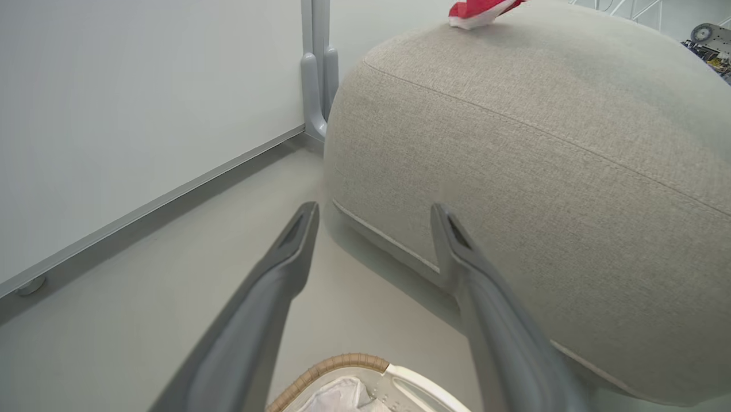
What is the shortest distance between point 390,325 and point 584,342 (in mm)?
250

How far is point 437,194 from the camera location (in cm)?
31.5

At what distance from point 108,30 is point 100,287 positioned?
0.37 meters

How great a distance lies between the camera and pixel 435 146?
29.6 centimetres

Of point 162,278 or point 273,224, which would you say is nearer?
point 162,278

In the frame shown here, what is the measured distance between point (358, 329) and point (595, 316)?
30.0cm

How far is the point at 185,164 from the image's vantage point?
48.3 centimetres

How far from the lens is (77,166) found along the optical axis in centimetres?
35.3

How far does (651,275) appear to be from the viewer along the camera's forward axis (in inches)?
9.11

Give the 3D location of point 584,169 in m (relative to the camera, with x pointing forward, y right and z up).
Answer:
(0.239, 0.194, 0.032)

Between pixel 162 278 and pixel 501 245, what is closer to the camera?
pixel 501 245

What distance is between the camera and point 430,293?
487mm

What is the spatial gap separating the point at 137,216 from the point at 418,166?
0.47 metres

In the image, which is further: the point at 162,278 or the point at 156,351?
the point at 162,278

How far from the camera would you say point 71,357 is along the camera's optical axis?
0.36 m

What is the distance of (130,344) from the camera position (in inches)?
14.89

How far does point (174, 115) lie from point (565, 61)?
1.796 ft

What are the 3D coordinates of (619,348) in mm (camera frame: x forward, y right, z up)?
(279, 264, -148)

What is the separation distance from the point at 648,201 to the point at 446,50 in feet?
0.82

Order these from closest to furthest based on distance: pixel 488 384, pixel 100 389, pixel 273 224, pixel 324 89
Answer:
pixel 488 384
pixel 100 389
pixel 273 224
pixel 324 89

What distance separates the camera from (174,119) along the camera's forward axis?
0.43 m

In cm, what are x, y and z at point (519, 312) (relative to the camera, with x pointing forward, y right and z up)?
(6.5, 3.6, -2.5)

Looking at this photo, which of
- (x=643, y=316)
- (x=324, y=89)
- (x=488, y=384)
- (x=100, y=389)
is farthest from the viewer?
(x=324, y=89)
